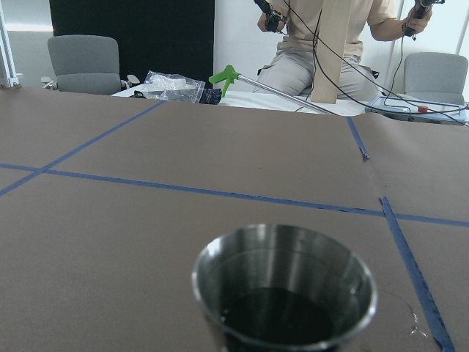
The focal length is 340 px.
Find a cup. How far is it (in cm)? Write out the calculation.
Position in the image: (277, 287)
Endpoints: (193, 287), (375, 287)
Apparent size = 375 − 193 = 182 px
Real size ≈ 9.6 cm
Distance = focal length × real size / apparent size = 340 × 9.6 / 182 = 17.9 cm
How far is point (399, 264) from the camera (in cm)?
28.1
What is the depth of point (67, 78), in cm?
228.9
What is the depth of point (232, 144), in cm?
53.1
